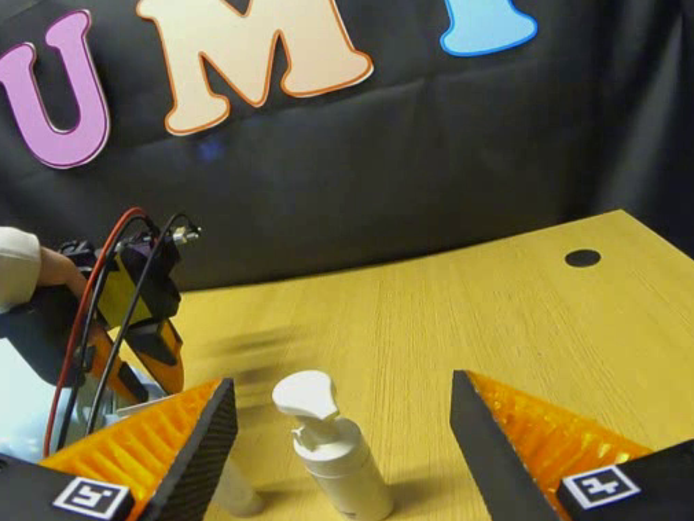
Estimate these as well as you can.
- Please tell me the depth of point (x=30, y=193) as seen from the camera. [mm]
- 738 mm.
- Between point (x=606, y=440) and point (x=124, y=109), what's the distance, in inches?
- 31.9 in.
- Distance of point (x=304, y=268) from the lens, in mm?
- 799 mm.
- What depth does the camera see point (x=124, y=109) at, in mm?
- 661 mm.
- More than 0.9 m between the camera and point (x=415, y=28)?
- No.
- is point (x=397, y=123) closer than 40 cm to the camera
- No.
